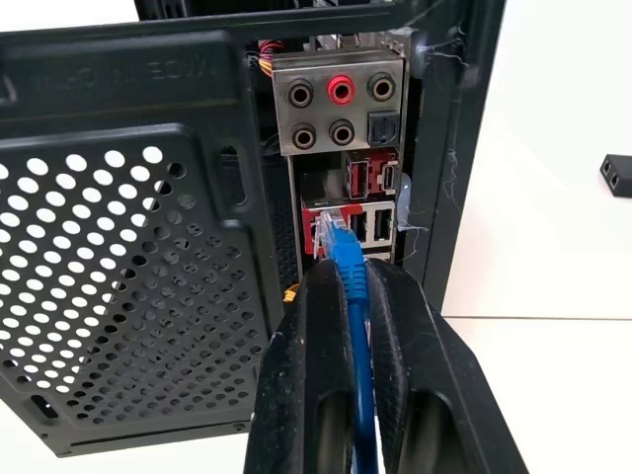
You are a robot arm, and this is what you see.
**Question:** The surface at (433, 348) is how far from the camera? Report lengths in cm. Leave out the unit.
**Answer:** 6.4

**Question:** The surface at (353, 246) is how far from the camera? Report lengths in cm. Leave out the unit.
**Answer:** 10.7

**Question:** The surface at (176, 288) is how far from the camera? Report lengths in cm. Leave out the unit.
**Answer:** 14.2

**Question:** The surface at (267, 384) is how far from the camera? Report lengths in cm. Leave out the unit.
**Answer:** 6.1

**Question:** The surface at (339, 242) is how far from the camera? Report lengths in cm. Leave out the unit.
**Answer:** 10.9

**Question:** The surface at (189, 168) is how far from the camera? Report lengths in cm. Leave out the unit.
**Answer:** 11.6

